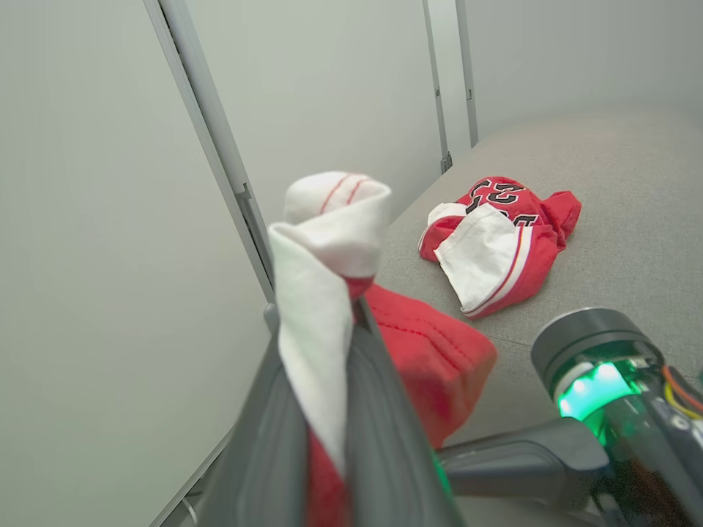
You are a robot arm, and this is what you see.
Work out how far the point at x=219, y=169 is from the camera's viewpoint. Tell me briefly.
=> About 66.7 cm.
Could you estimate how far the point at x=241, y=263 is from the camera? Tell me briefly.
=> Roughly 72.5 cm.
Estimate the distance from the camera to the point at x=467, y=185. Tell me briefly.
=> About 78.3 cm from the camera.
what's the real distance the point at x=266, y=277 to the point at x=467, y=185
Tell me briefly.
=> Roughly 48.0 cm.
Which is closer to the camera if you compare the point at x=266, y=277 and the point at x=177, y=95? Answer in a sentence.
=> The point at x=177, y=95 is in front.
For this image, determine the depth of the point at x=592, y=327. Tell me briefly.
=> 13.0 cm from the camera.
